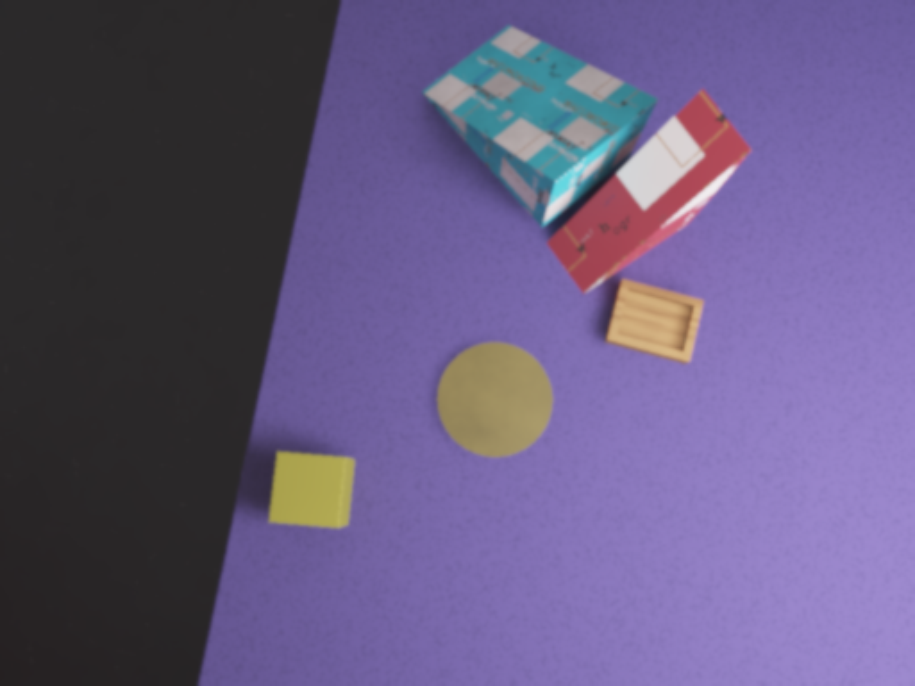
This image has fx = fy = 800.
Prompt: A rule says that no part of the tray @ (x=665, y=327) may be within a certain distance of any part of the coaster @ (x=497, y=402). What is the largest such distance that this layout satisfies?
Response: 6.0 cm.

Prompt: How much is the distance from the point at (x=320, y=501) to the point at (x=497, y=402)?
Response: 17.6 cm.

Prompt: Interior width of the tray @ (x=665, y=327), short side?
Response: 4.3 cm.

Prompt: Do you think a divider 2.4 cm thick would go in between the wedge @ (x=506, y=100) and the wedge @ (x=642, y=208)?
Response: No.

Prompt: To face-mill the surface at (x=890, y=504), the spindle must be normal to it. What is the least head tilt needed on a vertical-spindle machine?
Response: 0 deg.

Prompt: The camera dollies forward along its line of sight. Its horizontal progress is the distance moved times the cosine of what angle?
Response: 80 deg.

